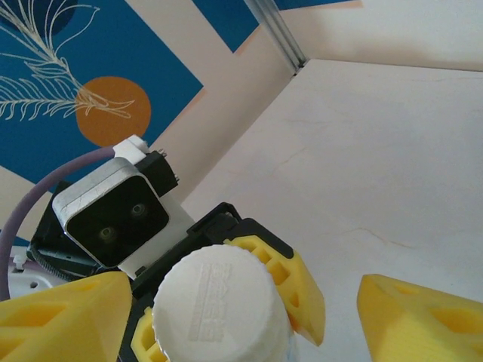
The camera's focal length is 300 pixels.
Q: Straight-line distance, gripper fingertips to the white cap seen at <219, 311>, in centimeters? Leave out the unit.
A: 1.1
